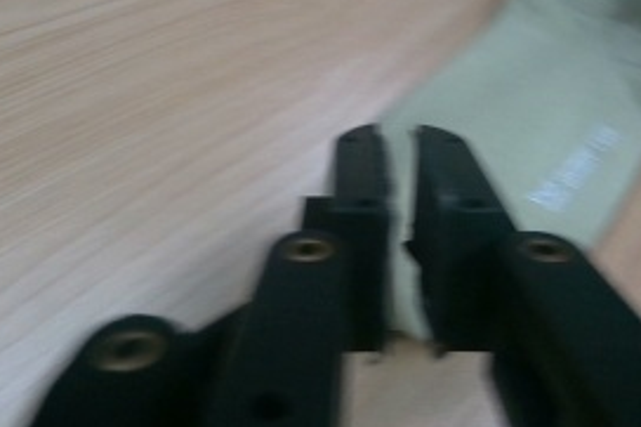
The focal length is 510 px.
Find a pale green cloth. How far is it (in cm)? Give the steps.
Position in the image: (569, 88)
Edges: (438, 74), (600, 236)
Apparent size = √((600 − 438)² + (236 − 74)²) = 229 px
True size ≈ 8.0 cm
Depth = focal length × true size / apparent size = 510 × 8.0 / 229 = 17.8 cm
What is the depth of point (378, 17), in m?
0.218
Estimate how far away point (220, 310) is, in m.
0.144
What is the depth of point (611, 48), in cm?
21.3
